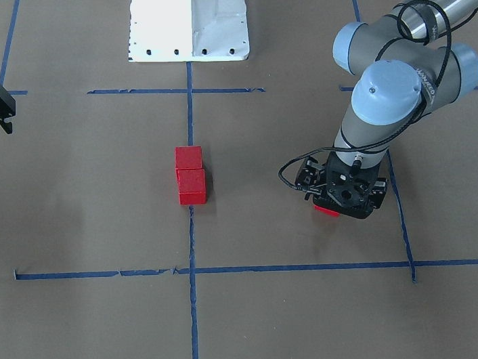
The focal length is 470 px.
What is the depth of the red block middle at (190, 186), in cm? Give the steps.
Edge pixels: (190, 169), (190, 204)
Actual size ≈ 6.5 cm
Size in the image = 204 − 169 = 35 px
Depth = focal length × actual size / size in the image = 470 × 6.5 / 35 = 87.3 cm
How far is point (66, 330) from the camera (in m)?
0.784
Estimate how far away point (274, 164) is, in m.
0.930
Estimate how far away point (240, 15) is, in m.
1.069
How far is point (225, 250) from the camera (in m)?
0.851
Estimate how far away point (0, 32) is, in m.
1.032
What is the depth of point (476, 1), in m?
0.738
